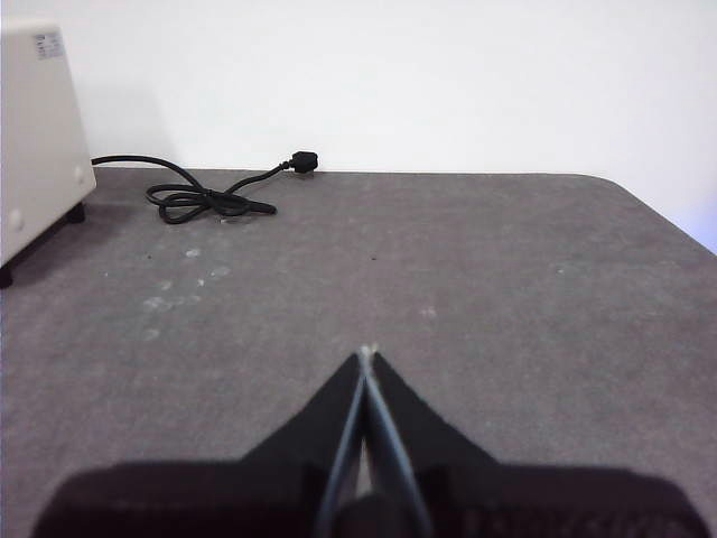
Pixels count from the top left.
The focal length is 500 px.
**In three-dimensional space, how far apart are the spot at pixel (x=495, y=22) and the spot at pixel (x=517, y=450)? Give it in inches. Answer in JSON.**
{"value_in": 22.4}

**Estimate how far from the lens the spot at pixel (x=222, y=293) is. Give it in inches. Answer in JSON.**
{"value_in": 17.8}

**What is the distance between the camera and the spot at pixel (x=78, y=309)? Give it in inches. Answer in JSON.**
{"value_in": 16.5}

